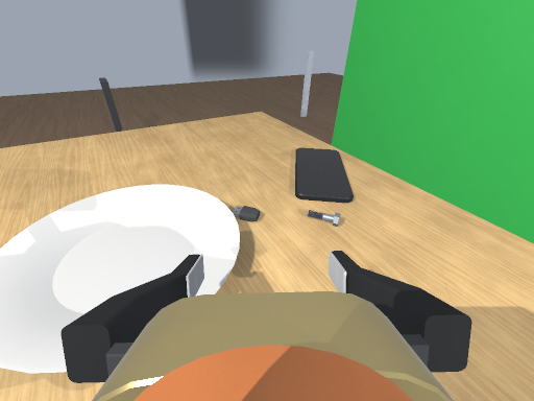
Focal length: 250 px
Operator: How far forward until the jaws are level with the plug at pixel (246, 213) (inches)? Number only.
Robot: 4.3
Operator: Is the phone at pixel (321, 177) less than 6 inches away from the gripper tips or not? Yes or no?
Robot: No.
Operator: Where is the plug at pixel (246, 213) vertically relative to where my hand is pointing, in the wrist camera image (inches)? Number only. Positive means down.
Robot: -0.4
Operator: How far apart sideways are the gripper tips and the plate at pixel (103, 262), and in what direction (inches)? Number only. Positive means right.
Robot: -5.4
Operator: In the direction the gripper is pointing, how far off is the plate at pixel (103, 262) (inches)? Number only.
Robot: 2.1
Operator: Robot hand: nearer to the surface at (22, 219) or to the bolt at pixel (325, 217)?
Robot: bolt at pixel (325, 217)
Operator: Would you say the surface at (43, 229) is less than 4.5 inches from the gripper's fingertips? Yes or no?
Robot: No.
